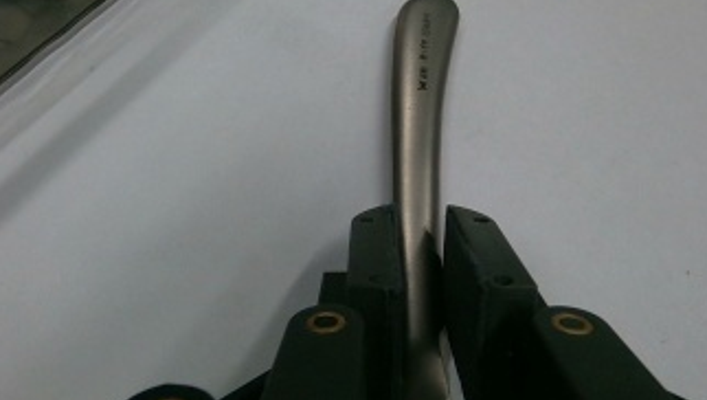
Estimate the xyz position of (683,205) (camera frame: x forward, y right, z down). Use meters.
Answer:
(0.119, 0.086, 0.001)

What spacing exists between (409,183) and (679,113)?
0.089 meters

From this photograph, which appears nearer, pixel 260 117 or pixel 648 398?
pixel 648 398

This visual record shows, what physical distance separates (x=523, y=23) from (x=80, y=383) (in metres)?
0.153

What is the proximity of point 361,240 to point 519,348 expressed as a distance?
32mm

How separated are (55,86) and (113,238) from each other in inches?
2.09

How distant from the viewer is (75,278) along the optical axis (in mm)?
114

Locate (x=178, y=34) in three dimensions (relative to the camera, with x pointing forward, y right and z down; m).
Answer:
(0.148, -0.052, -0.050)

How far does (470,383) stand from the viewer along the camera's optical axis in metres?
0.075

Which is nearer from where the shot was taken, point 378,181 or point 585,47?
point 378,181

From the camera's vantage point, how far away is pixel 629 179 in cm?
12.3

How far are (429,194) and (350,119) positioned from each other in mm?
41

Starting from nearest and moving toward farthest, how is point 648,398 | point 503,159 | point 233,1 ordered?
point 648,398 → point 503,159 → point 233,1

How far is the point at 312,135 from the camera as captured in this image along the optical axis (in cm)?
13.1

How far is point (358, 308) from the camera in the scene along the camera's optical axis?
73 mm

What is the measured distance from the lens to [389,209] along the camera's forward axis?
0.096 meters

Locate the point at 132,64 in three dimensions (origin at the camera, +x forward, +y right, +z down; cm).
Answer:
(14.3, -6.4, -3.9)

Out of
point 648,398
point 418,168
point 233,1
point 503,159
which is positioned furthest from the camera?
point 233,1

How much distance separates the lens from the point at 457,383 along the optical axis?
0.086 metres

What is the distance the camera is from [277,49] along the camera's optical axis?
5.69 inches

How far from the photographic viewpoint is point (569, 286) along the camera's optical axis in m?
0.110

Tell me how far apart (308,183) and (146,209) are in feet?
0.134

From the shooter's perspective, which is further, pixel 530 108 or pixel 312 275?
pixel 530 108
